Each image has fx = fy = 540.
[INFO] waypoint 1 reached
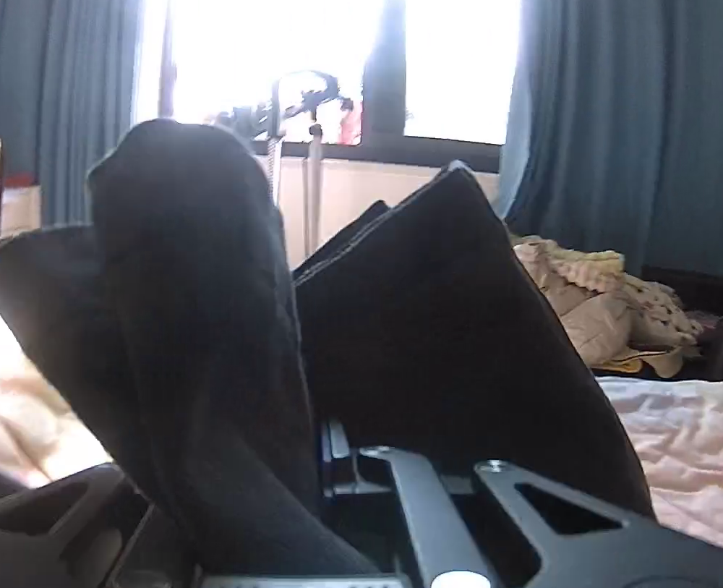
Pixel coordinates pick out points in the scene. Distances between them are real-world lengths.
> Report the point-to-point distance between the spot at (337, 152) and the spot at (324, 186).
0.13 m or so.
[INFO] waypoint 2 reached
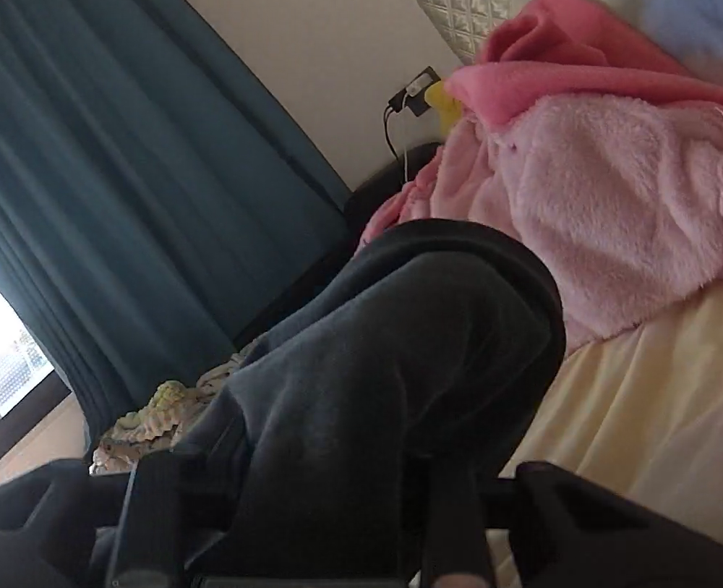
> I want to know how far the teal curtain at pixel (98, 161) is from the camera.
Its depth is about 1.61 m.
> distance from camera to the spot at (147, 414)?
I'd estimate 1.23 m.
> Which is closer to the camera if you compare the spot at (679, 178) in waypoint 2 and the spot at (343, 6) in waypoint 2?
Closer: the spot at (679, 178) in waypoint 2
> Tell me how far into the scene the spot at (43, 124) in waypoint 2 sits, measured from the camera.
Looks like 1.52 m.
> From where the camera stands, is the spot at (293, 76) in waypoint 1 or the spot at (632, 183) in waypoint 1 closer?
Looks like the spot at (293, 76) in waypoint 1.
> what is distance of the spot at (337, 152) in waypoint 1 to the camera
1.74 m from the camera.
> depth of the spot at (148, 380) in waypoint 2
1.60 m or so.
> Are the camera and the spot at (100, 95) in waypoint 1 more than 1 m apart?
yes
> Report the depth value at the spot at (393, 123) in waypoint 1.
Close to 1.78 m.
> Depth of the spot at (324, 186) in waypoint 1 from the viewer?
I'd estimate 1.73 m.
